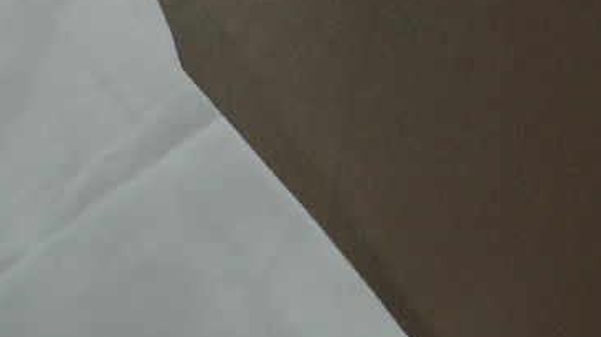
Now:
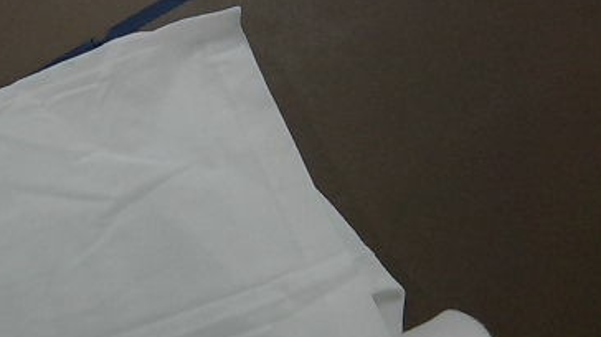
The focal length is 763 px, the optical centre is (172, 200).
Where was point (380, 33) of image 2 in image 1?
out of view
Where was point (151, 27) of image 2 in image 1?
out of view
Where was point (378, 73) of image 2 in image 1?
out of view
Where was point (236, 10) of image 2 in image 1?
out of view
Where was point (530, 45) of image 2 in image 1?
out of view
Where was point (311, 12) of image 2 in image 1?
out of view
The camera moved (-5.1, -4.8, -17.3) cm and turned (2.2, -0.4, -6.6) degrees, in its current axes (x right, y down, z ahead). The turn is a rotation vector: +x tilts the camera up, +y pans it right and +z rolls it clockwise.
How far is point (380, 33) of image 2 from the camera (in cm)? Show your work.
In image 1: out of view, so can't triangulate
Depth by eye ≈ 42.3 cm
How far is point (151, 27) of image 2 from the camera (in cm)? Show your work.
In image 1: out of view, so can't triangulate
Depth by eye ≈ 44.9 cm
